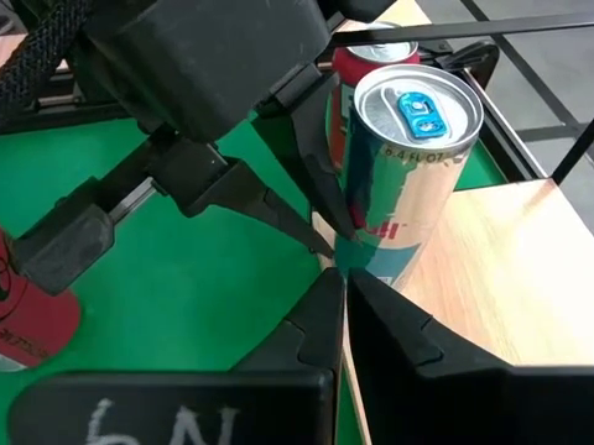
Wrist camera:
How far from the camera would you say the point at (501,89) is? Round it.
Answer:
Maybe 177 centimetres.
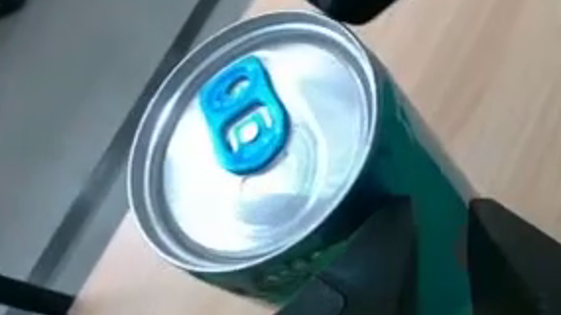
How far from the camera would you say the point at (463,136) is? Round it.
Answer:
Maybe 24 centimetres.
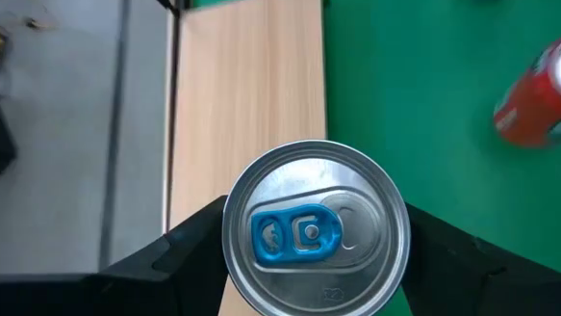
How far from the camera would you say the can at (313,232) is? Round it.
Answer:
Maybe 8 centimetres.
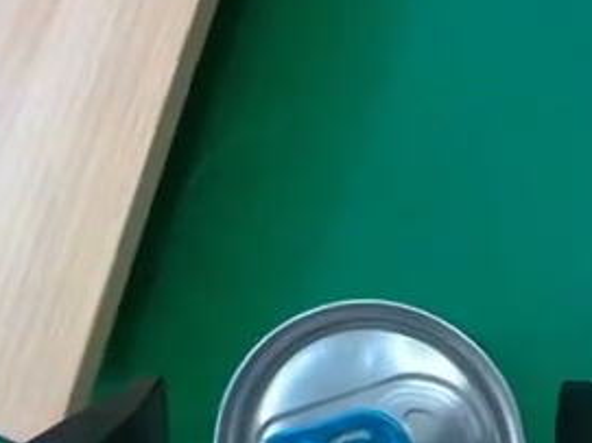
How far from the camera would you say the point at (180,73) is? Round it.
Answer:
Maybe 24 centimetres.
